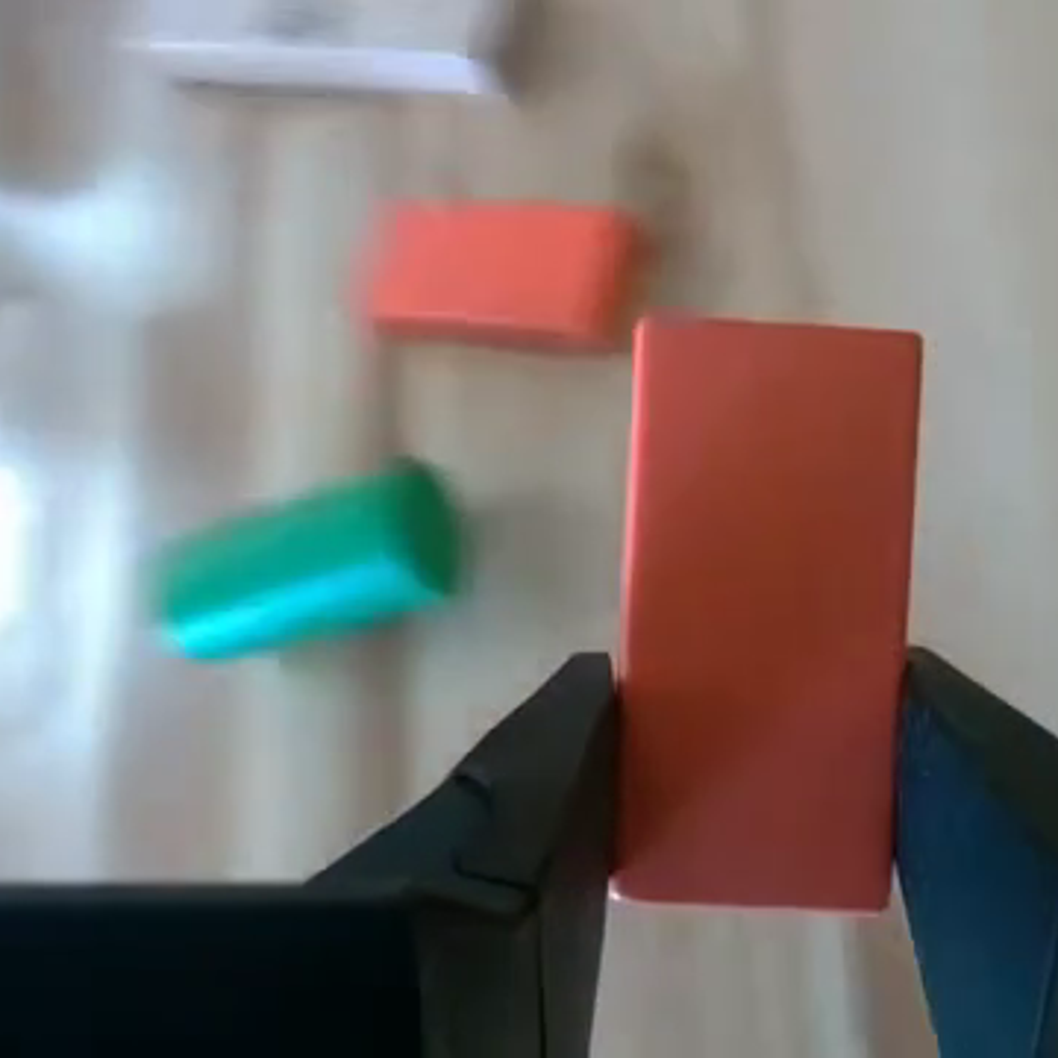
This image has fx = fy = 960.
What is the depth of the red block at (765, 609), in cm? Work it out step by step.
Actual size ≈ 5.6 cm
Edges: (751, 903), (779, 325)
Size in pixels = √((779 − 751)² + (903 − 325)²) = 579 px
Distance from the camera = focal length × actual size / size in pixels = 960 × 5.6 / 579 = 9.3 cm
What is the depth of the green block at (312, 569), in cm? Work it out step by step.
Actual size ≈ 6.8 cm
Edges: (165, 622), (456, 519)
Size in pixels = √((456 − 165)² + (622 − 519)²) = 309 px
Distance from the camera = focal length × actual size / size in pixels = 960 × 6.8 / 309 = 21.1 cm
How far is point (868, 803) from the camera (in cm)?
9.2
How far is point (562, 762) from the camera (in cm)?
7.7
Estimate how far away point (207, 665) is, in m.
0.230
